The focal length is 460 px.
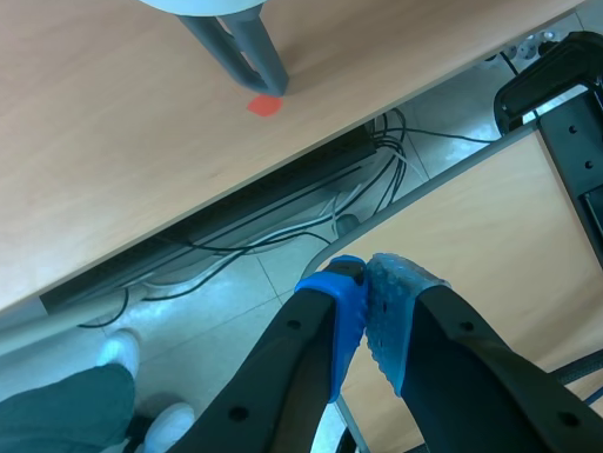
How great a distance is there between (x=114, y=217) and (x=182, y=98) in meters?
0.119

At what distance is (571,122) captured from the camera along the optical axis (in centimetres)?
34.6

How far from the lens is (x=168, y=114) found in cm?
40.3

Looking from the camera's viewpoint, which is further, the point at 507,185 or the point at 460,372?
the point at 507,185

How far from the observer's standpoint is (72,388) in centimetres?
96.8

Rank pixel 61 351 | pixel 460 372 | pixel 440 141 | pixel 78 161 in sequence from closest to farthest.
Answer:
1. pixel 460 372
2. pixel 78 161
3. pixel 440 141
4. pixel 61 351

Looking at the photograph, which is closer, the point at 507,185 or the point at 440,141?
the point at 507,185

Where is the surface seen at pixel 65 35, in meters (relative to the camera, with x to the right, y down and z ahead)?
(-0.200, -0.161, 0.410)

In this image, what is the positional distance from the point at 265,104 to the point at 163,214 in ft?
0.421

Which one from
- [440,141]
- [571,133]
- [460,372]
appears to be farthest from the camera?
[440,141]

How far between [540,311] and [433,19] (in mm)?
252

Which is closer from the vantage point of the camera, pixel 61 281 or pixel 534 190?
pixel 534 190

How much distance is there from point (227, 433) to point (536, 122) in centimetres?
37.0

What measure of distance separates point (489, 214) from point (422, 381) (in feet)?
0.976

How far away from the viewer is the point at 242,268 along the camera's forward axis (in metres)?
1.125

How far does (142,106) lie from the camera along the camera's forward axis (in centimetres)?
40.5

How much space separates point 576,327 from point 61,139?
0.464 m

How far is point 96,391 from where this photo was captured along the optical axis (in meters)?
1.004

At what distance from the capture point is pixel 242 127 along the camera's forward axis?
396 mm

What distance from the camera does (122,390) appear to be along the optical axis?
107.2 centimetres

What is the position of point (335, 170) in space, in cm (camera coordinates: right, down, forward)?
(4.1, -6.7, 55.6)

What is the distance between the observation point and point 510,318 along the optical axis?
1.211 feet

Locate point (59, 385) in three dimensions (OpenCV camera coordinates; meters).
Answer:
(-0.507, 0.333, 0.967)
